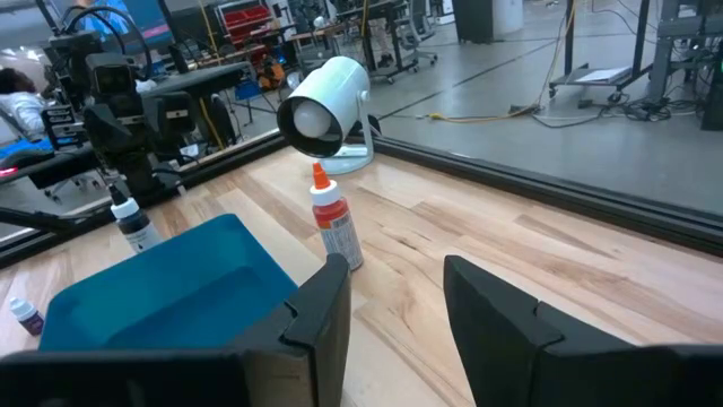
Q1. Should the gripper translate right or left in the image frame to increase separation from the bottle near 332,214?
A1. right

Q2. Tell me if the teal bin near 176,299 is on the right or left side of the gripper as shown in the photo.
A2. left

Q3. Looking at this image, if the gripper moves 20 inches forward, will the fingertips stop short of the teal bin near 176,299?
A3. no

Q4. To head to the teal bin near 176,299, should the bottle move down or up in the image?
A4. down

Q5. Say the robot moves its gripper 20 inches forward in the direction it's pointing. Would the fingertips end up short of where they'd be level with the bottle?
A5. no

